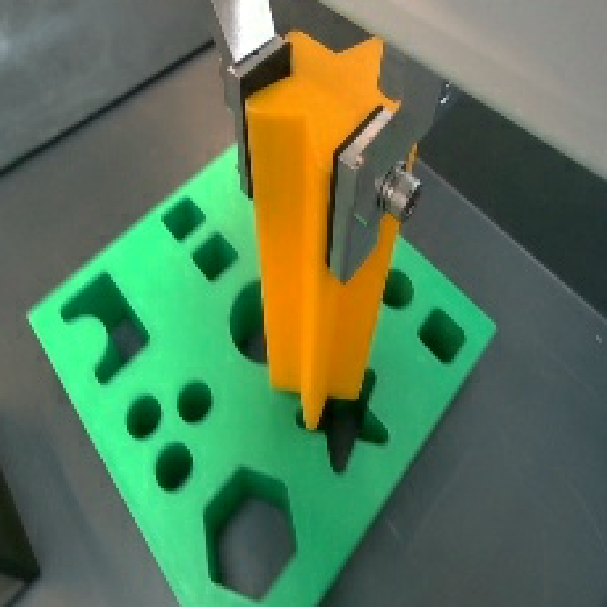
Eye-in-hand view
Please tell me whether the point at (431, 513) or the green block at (217, 449) is farther from the camera. Return JSON.
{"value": "point at (431, 513)"}

Given the point at (312, 96) and the point at (515, 344), return the one farther from the camera. Return JSON.
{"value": "point at (515, 344)"}

Which has more distance from the camera: the point at (542, 109) or the point at (402, 523)? Return JSON.
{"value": "point at (402, 523)"}

Given the point at (481, 230) and the point at (405, 555), return the one farther from the camera. Return JSON.
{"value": "point at (481, 230)"}

Find the distance between the green block at (217, 449) and the point at (431, 513). Report lengths in centimeters. Return JSON.
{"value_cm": 14.8}

What distance separates the point at (481, 230) from the point at (542, 109)? Report lengths in centimeters. Return JSON.
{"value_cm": 34.3}

The point at (405, 555) from the point at (402, 523), distance? Report lengths in centimeters. Return JSON.
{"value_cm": 1.5}

How far off is the point at (515, 344) from the point at (312, 96)? Report lengths in centimeters. Return JSON.
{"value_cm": 28.0}

